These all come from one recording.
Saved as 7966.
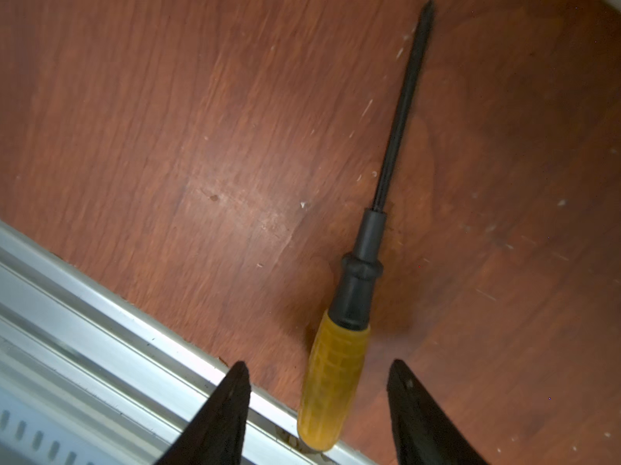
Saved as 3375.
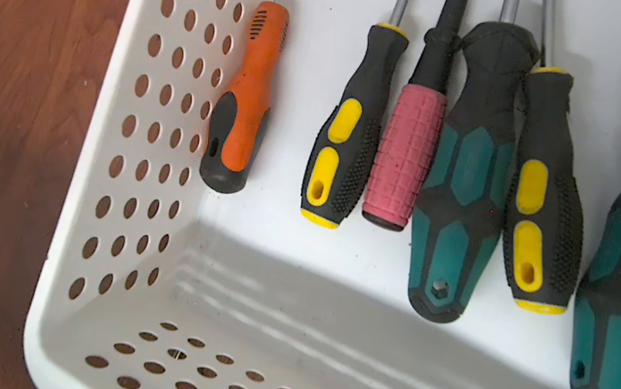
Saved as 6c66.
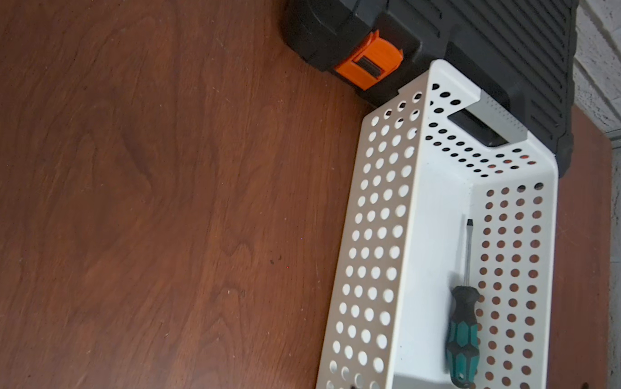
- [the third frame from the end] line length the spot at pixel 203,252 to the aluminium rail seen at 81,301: 75 mm
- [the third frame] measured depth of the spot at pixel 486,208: 392 mm
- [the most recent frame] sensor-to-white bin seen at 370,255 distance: 248 mm
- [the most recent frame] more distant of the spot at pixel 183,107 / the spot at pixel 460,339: the spot at pixel 460,339
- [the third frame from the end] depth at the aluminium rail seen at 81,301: 138 mm
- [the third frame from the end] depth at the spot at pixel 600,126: 84 mm
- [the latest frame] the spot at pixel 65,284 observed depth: 171 mm
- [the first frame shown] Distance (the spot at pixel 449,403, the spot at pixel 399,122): 119 mm
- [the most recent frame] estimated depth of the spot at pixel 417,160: 236 mm
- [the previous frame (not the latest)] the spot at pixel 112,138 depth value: 185 mm
